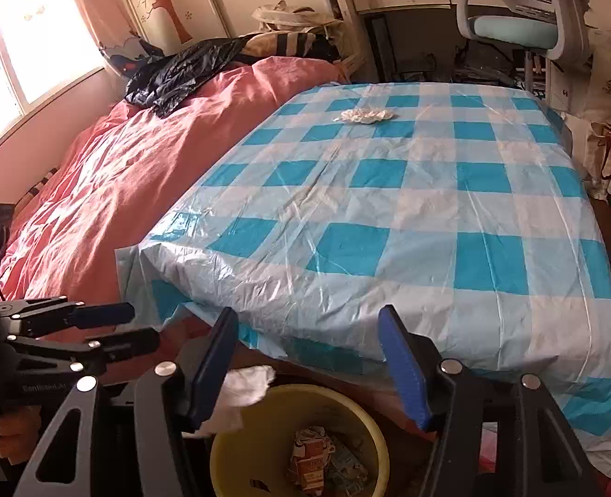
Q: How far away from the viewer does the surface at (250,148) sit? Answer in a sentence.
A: The camera is separated from the surface at (250,148) by 41.4 centimetres.
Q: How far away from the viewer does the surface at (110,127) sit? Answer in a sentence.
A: The camera is separated from the surface at (110,127) by 91.6 centimetres.
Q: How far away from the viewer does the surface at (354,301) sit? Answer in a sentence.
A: The camera is separated from the surface at (354,301) by 18.0 centimetres.
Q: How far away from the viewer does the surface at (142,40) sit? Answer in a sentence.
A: The camera is separated from the surface at (142,40) by 102.7 centimetres.
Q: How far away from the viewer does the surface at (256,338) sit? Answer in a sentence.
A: The camera is separated from the surface at (256,338) by 25.0 centimetres.
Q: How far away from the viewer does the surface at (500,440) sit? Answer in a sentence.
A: The camera is separated from the surface at (500,440) by 5.3 centimetres.
